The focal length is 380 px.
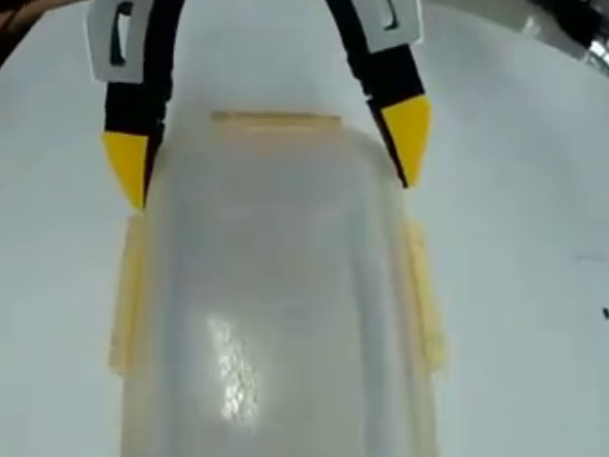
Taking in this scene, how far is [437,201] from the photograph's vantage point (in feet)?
0.86

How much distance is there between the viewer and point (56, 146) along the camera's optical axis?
25.2 centimetres

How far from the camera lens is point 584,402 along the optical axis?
0.20 metres

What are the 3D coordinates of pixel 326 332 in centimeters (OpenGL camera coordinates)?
(1.1, -5.0, -17.8)

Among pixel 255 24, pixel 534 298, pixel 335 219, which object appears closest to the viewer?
pixel 335 219

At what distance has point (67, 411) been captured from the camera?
154 mm

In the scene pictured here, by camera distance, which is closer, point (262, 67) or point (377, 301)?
point (377, 301)

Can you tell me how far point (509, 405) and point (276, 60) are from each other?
0.33 meters

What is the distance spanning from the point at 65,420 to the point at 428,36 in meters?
0.52

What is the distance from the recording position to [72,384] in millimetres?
163

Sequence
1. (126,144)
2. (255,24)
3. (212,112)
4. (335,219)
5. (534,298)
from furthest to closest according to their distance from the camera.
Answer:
(255,24) > (212,112) > (534,298) > (335,219) > (126,144)

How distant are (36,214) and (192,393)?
6.80 inches

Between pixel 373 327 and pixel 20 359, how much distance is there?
0.20 meters

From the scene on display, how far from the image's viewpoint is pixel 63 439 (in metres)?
0.15

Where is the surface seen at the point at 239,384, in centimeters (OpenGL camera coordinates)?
(-3.0, -7.1, -16.2)

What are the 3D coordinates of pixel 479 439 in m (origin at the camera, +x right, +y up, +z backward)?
(0.104, -0.114, -0.176)

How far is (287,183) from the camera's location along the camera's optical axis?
216mm

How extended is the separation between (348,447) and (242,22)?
408 millimetres

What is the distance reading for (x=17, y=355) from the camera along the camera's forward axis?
0.17 meters

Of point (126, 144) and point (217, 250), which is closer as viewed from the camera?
point (126, 144)

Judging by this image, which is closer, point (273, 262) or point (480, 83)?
point (273, 262)

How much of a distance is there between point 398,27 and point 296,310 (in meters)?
0.14

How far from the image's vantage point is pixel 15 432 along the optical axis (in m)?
0.14
